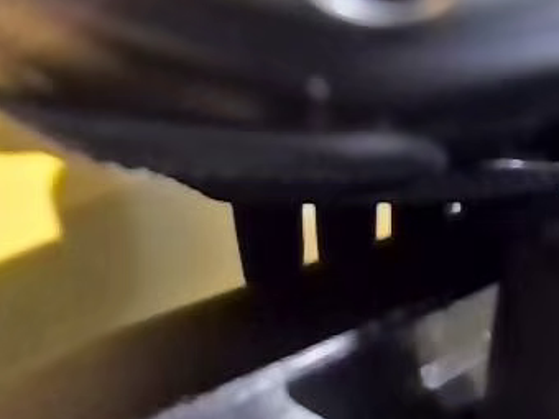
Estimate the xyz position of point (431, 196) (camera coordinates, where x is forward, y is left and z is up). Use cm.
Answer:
(6.5, -2.1, 0.2)

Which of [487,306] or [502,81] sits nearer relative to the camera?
[502,81]

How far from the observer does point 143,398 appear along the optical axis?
2.72 inches

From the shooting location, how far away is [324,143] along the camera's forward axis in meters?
0.063

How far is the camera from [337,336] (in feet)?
0.229

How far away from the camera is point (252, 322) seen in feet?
0.254

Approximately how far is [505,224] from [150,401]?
2.08 inches

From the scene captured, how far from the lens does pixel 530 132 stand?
0.053 m

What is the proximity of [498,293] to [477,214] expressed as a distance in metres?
0.021

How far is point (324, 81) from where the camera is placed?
0.184 feet

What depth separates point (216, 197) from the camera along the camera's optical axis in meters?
0.082

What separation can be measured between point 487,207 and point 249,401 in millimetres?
46

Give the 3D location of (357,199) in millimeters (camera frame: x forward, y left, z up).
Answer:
(71, -11, 1)

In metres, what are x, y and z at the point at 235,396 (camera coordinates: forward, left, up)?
(0.067, 0.006, -0.026)

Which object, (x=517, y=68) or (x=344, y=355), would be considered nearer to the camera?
(x=517, y=68)

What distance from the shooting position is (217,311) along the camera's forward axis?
82mm

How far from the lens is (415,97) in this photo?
54 millimetres

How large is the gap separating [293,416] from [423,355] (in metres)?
0.022

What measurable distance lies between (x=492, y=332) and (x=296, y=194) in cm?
3.5

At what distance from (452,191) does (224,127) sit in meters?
0.030
